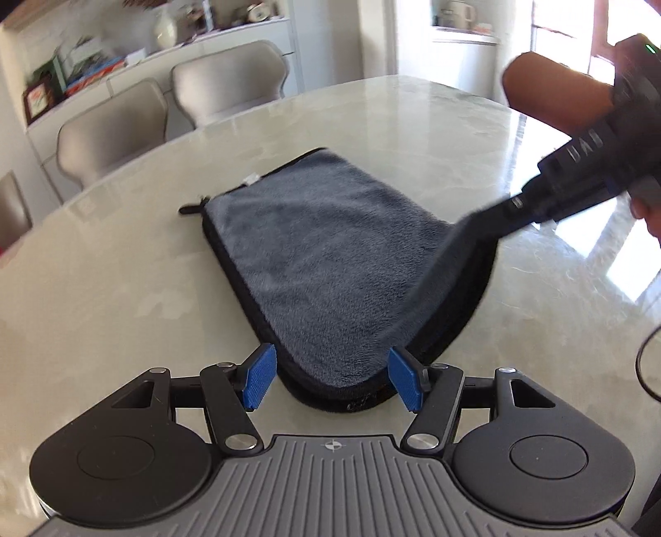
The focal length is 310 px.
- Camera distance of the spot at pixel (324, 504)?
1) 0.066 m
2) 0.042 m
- 2
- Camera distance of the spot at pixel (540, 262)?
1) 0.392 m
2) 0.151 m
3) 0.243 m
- 3
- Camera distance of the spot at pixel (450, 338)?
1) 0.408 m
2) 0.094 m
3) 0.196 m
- 3
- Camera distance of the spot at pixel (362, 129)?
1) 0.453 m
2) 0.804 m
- 1
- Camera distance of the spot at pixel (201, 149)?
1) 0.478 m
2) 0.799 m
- 1
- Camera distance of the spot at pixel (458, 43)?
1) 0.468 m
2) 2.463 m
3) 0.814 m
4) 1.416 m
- 4
